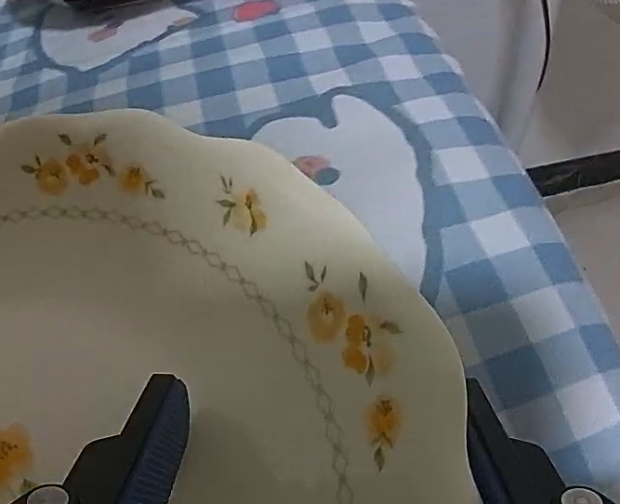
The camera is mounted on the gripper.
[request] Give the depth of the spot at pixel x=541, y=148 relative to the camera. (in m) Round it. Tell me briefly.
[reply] The spot at pixel x=541, y=148 is at a depth of 0.97 m.
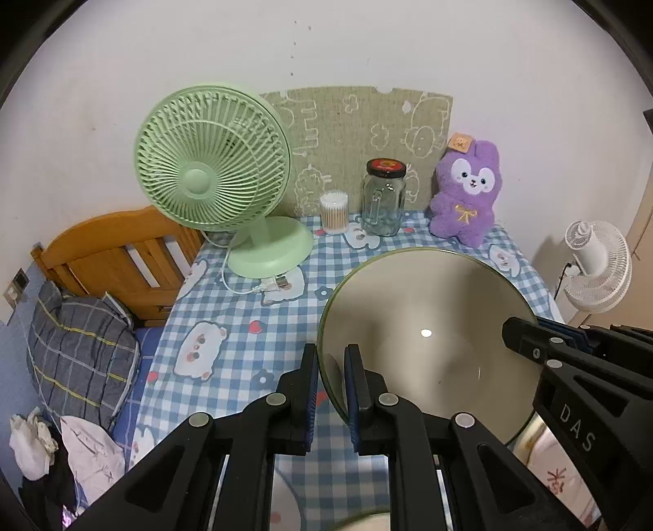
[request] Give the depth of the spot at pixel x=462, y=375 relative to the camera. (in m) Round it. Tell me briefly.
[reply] The spot at pixel x=462, y=375 is at a depth of 0.14 m.
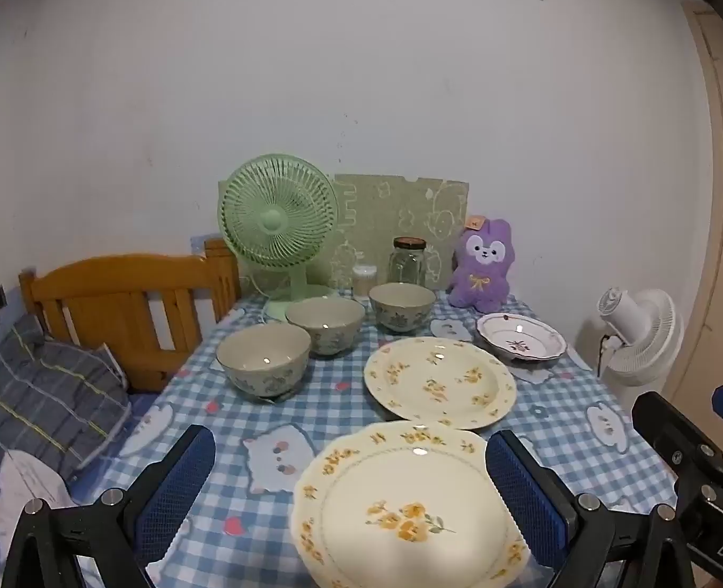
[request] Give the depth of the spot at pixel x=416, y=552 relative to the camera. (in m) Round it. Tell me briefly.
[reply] The spot at pixel x=416, y=552 is at a depth of 0.20 m.
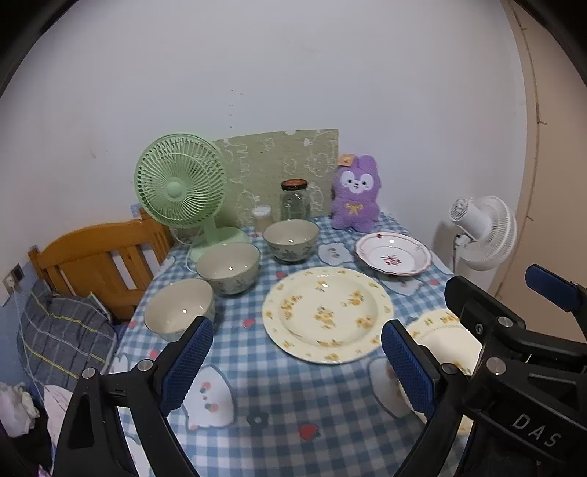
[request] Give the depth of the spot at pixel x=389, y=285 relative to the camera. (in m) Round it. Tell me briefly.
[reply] The spot at pixel x=389, y=285 is at a depth of 0.41 m.
